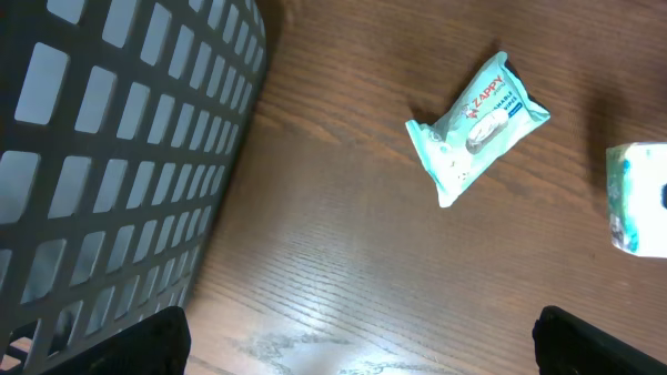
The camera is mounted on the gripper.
Query: What lateral correction lines the TCP up with the grey basket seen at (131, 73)?
Result: That's 10.0 cm to the left.
Query: lateral offset of the packet seen at (496, 114) from the gripper fingers?
Result: 11.4 cm to the right.
Query: What is the projected distance from the fingertips to the packet seen at (496, 114) along the approach direction?
Result: Approx. 22.8 cm.
